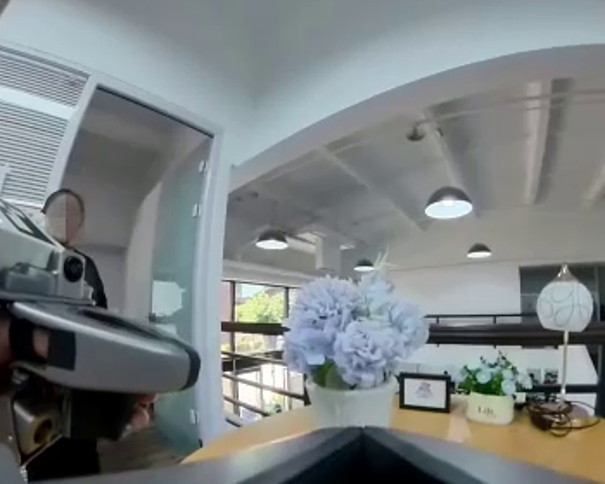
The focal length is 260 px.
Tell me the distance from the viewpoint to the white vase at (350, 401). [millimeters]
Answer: roughly 163 millimeters
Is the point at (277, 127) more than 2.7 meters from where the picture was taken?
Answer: no
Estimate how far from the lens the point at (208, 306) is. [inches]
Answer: roughly 64.0 inches
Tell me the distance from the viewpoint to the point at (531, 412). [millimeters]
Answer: roughly 381 millimeters
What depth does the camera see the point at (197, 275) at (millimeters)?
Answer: roughly 1634 millimeters
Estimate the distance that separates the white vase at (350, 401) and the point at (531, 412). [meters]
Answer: roughly 0.619 meters
